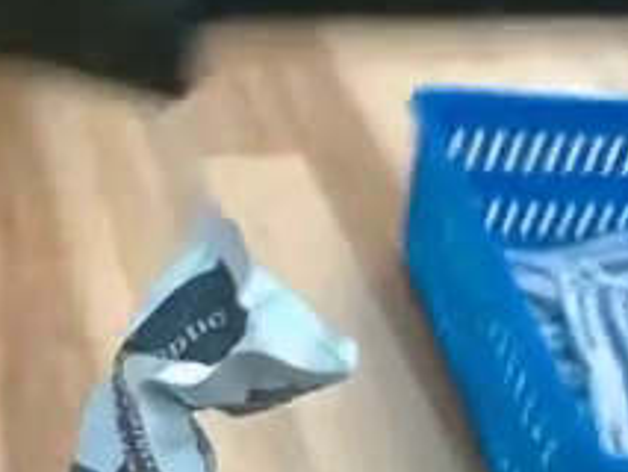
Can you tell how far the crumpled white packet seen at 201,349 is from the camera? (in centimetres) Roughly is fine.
11
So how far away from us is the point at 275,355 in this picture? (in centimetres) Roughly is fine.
11
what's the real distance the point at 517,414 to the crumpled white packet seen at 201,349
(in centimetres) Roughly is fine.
17
